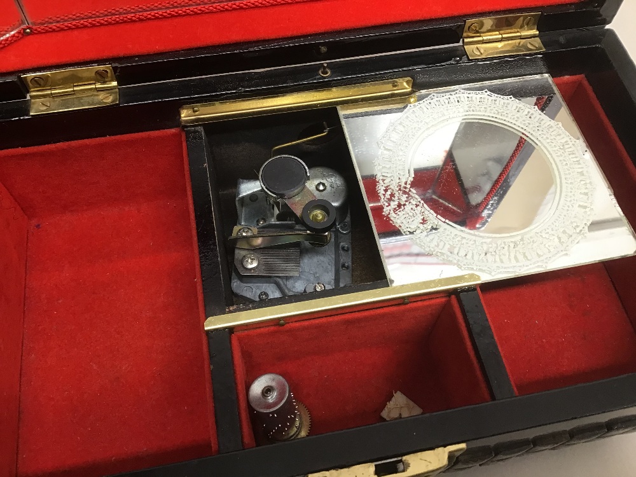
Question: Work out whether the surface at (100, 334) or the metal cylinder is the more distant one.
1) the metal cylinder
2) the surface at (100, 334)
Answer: 2

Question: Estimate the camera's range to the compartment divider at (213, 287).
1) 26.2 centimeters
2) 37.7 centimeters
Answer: 1

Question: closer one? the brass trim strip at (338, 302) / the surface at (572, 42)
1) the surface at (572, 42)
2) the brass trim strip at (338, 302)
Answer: 2

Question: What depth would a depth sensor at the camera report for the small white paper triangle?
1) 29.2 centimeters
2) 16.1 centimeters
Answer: 1

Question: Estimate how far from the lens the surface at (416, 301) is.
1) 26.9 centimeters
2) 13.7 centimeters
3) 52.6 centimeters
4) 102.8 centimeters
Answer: 1

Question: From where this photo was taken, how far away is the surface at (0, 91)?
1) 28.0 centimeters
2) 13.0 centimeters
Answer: 1

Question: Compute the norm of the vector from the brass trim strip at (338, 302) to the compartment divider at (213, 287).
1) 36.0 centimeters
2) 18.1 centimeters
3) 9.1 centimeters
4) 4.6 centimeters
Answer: 4

